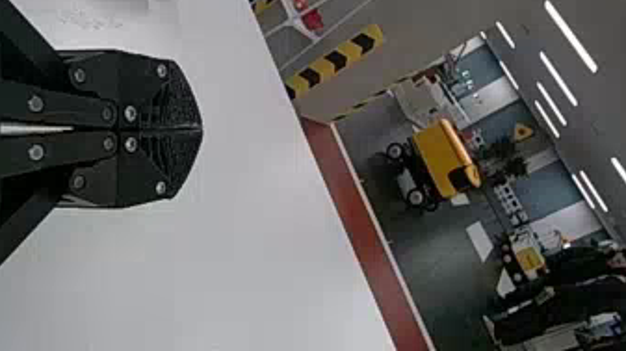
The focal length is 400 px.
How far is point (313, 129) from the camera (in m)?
2.95
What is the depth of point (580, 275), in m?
4.61
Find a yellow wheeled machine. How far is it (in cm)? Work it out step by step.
Position in the image: (439, 169)
Endpoints: (416, 134), (448, 199)
Span in pixels = sqrt((448 - 416)^2 + (199 - 134)^2) = 72 px
True span ≈ 72.5 cm
Depth = focal length * true span / span in pixels = 400 * 72.5 / 72 = 402.8 cm
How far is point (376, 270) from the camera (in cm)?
264.5
